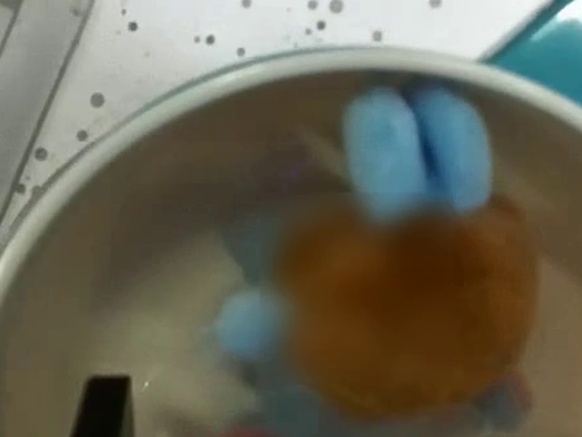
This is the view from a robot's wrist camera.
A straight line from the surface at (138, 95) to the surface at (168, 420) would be 73 mm long.
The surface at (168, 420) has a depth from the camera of 205 mm.
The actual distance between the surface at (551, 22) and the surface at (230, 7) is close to 69 mm.
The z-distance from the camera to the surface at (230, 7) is 214 mm.
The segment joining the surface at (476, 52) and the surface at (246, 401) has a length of 91 mm.
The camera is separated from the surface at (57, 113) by 217 mm.
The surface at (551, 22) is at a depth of 212 mm.
